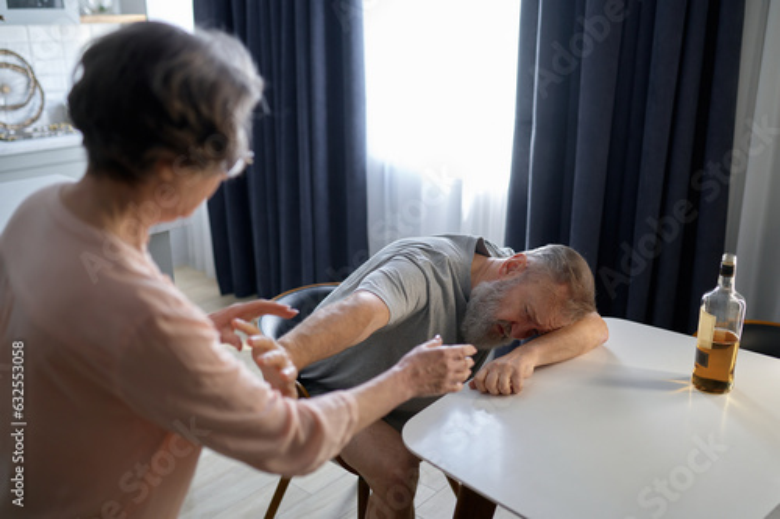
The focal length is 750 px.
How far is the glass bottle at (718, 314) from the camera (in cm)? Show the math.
Edges: (730, 254), (709, 392)
Actual size ≈ 29.2 cm
Size in pixels = √((730 − 709)² + (392 − 254)²) = 140 px
Depth = focal length × actual size ÷ size in pixels = 750 × 29.2 ÷ 140 = 156.4 cm
